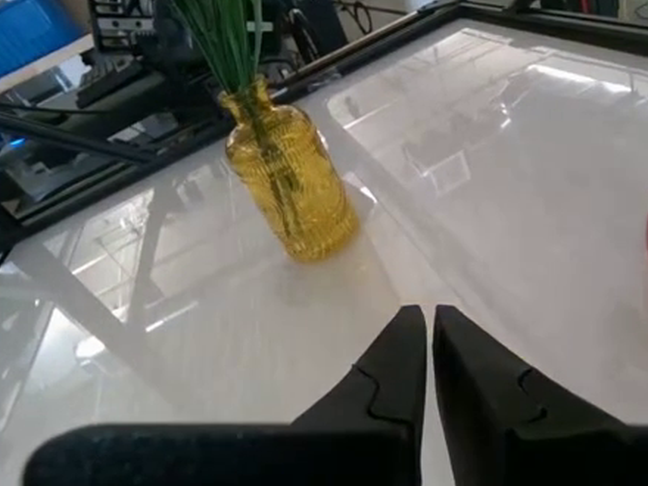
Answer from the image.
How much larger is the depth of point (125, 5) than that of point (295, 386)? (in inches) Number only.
8.3

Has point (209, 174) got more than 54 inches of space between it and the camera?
no

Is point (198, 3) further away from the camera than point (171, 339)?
no

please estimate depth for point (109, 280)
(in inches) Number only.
19.5

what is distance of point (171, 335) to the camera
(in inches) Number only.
14.6

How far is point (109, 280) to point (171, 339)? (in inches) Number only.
6.5

